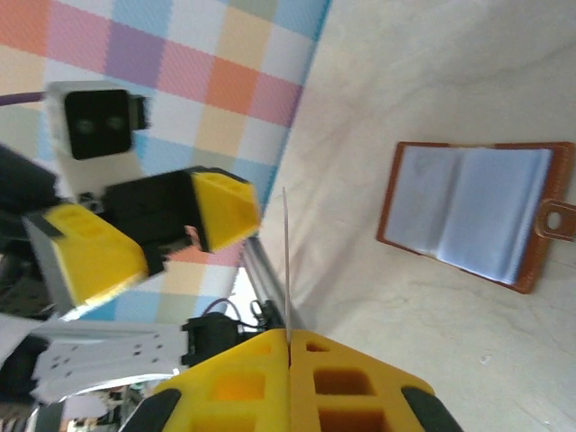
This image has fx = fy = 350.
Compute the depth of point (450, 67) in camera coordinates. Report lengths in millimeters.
About 338mm
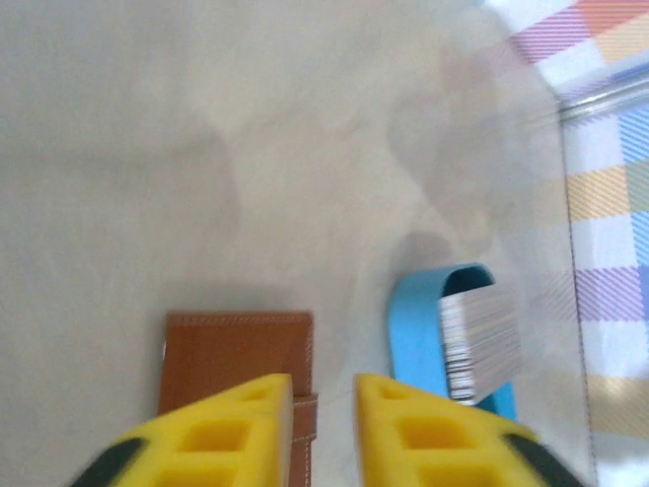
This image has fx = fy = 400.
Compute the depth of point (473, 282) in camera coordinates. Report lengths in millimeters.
About 303mm
